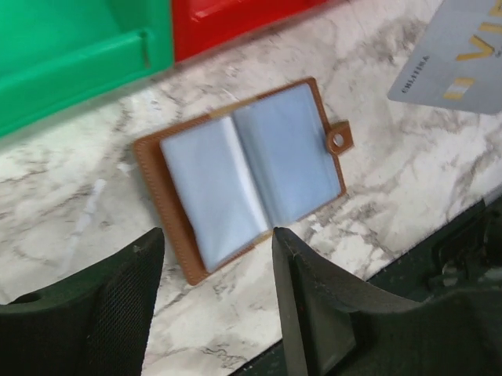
- the green plastic bin at 8,59 L/R of the gripper: left
- lateral correction for the card holder at 239,166: right
- sensor-to-thin credit card at 489,45 distance (millimetres): 129
- the thin credit card at 489,45 lateral displacement relative to the gripper (millimetres): right by 106
- the red plastic bin at 211,21 lateral offset relative to the gripper (millimetres): left by 5
- axial distance tip to the card holder at 239,166 (millimetres): 87
